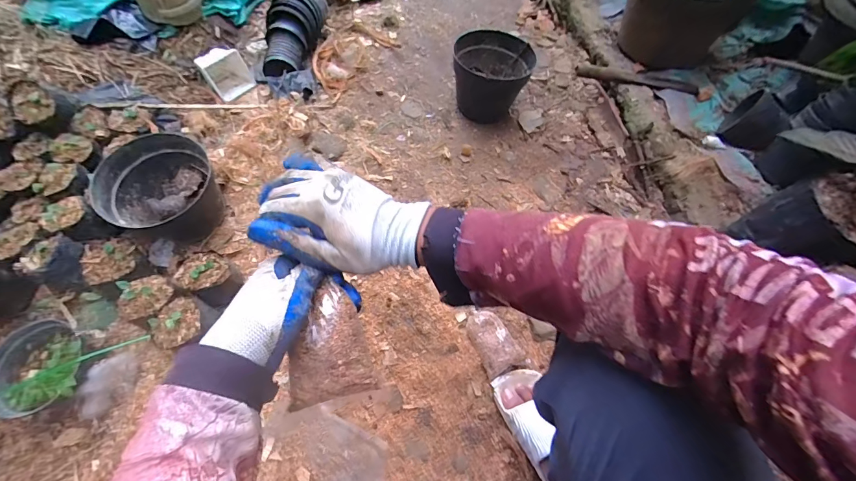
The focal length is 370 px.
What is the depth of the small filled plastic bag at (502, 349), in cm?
72.9
